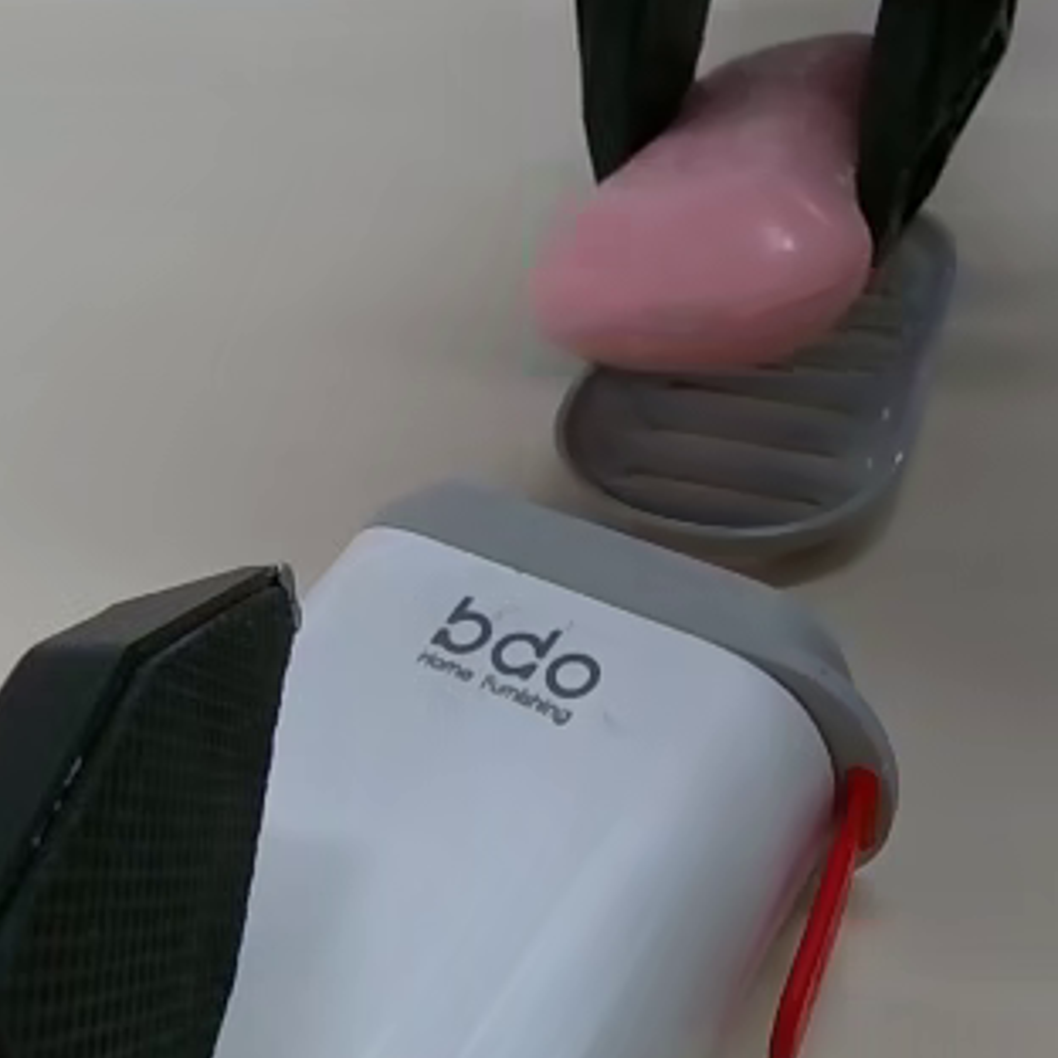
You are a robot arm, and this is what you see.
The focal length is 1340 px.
* **the soap aperture needed:** 3.6 cm.
* **distance from camera to the soap:** 16.6 cm.
* **camera depth of the grey ribbed tray:** 20.1 cm.
